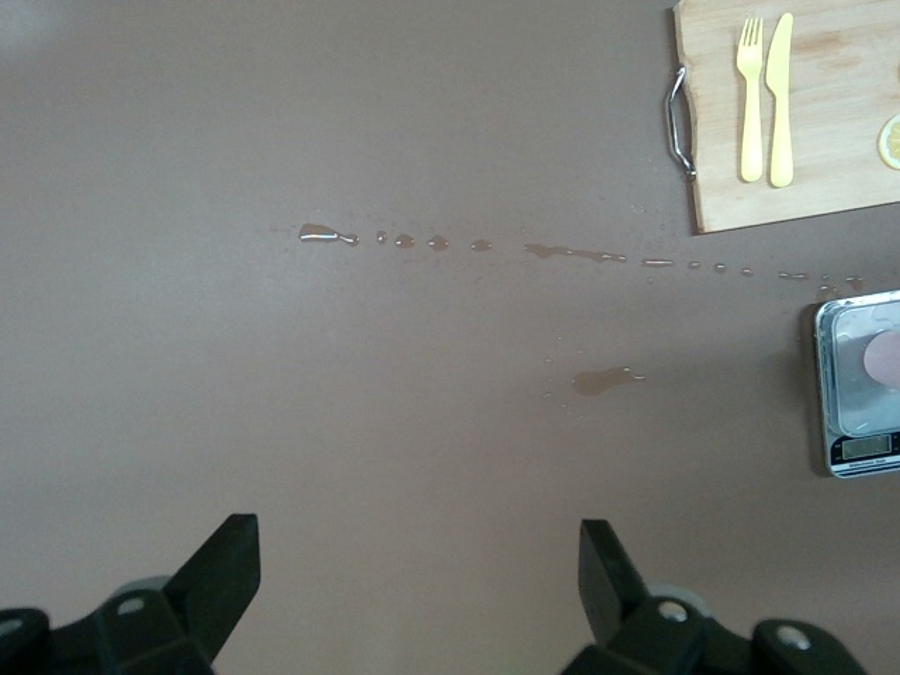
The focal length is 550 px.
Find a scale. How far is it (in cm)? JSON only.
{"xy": [858, 329], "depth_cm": 57.5}
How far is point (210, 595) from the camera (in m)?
0.123
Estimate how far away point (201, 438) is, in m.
0.615
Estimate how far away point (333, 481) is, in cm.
62.4
